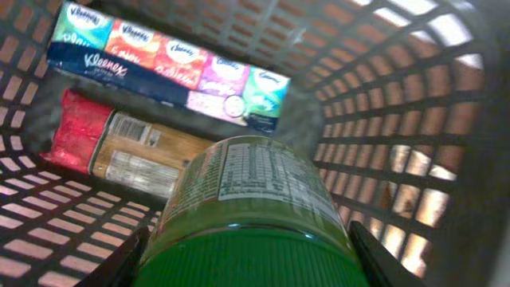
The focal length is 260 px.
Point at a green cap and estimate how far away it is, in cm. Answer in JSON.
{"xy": [243, 257], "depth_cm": 5.6}
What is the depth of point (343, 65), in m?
0.286
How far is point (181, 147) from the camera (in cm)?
32.3
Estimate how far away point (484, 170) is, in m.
0.163
